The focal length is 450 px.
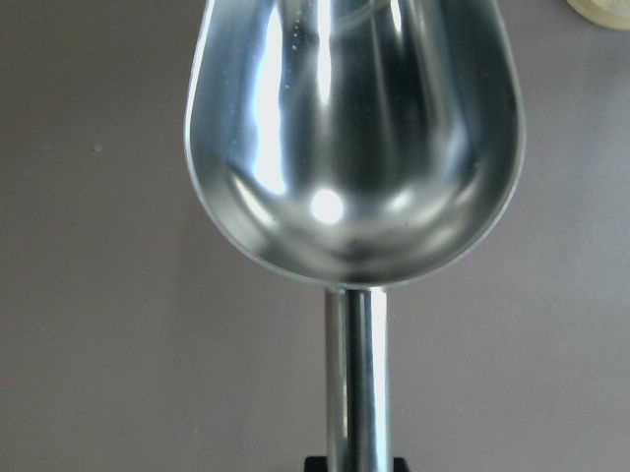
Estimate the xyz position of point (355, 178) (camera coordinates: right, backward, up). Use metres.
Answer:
(0.015, -0.169, 0.021)

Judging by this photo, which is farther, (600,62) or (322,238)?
(600,62)

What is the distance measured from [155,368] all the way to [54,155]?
17.4 cm

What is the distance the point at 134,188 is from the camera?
333 mm

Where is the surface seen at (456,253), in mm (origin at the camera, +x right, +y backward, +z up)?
(53, -174, -7)

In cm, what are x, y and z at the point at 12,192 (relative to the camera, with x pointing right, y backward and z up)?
(-21.6, -32.3, 3.0)

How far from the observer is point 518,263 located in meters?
0.378

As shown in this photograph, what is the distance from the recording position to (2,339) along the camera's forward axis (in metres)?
0.337

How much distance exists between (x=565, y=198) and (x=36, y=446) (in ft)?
1.530

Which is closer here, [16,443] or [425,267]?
[425,267]

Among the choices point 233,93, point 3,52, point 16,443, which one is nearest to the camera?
point 233,93

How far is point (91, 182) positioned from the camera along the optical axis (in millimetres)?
328

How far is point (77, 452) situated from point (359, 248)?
0.327 m

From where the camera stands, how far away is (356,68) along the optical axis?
6.69 inches

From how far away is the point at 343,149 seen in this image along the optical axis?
0.552 ft

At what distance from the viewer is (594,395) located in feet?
1.334

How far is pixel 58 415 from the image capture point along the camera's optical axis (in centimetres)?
35.1

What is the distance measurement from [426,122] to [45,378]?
33.8 centimetres

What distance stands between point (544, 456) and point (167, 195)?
39.8cm

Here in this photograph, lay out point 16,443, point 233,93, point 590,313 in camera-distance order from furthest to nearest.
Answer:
point 590,313
point 16,443
point 233,93

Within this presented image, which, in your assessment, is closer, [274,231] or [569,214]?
[274,231]

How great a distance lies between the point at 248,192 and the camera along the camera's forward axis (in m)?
0.159

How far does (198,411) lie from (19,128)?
249 millimetres
